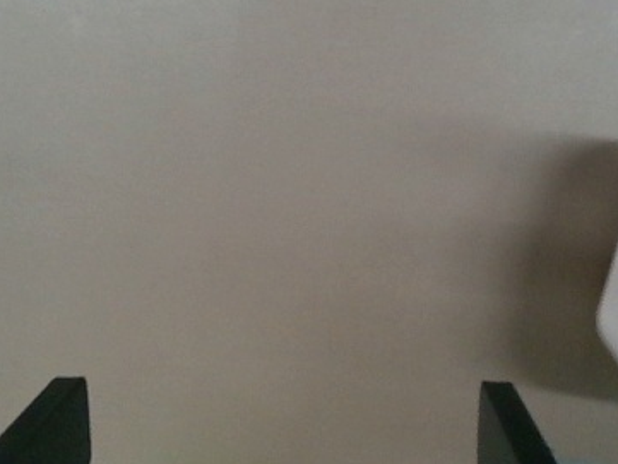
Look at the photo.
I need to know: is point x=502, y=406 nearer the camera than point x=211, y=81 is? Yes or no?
Yes

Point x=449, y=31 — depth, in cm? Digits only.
57.3

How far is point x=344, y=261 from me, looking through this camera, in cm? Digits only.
63.2

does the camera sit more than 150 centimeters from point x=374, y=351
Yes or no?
No

